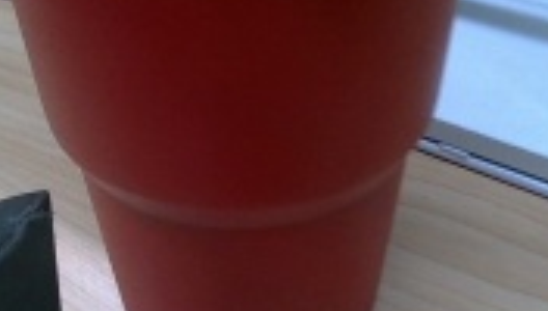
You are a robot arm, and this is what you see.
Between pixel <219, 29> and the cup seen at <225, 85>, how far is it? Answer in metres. Around 0.010 metres.
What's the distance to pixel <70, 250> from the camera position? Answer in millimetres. Roughly 206 millimetres.
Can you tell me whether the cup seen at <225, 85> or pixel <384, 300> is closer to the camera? Closer: the cup seen at <225, 85>
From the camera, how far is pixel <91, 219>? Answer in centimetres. The camera is 21.6 centimetres from pixel <91, 219>.
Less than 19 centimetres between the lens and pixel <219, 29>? Yes
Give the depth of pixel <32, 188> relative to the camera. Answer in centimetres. Its depth is about 22.8 centimetres.
